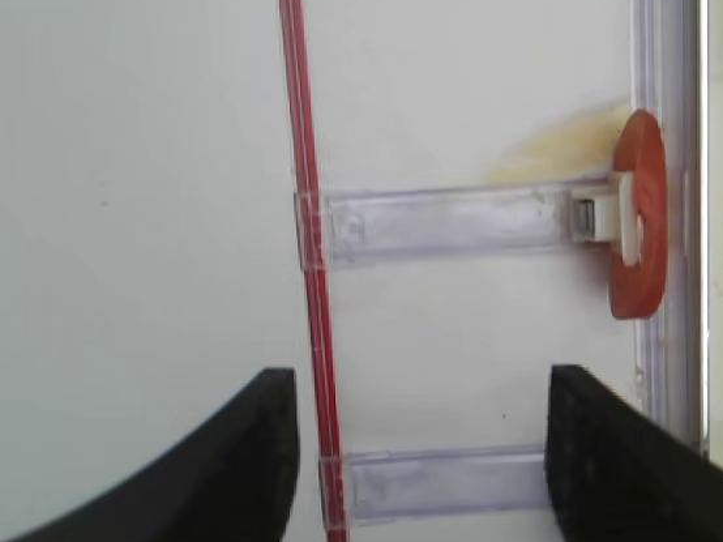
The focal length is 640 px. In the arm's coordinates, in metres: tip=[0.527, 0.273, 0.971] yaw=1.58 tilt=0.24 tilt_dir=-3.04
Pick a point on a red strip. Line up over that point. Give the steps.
Red strip: at (323, 406)
Where the gripper would land: (425, 267)
Gap right in the picture ~ -0.053 m
Gap up in the picture ~ -0.074 m
Picture right, in the arm's axes = (cos(yaw), sin(yaw)) = (cos(1.58), sin(1.58)) = (-0.009, 1.000)
Picture up, in the arm's axes = (-sin(yaw), cos(yaw)) = (-1.000, -0.009)
Move = gap right * picture right + gap up * picture up = -0.053 * (-0.009, 1.000) + (-0.074) * (-1.000, -0.009) = (0.074, -0.052) m
Target = tip + move = (0.527, 0.273) + (0.074, -0.052) = (0.601, 0.221) m
Length of the move = sqrt(0.074**2 + (-0.052)**2) = 0.090 m
Lined up before moving (within 0.02 m)? 0.090 >= 0.02, so no
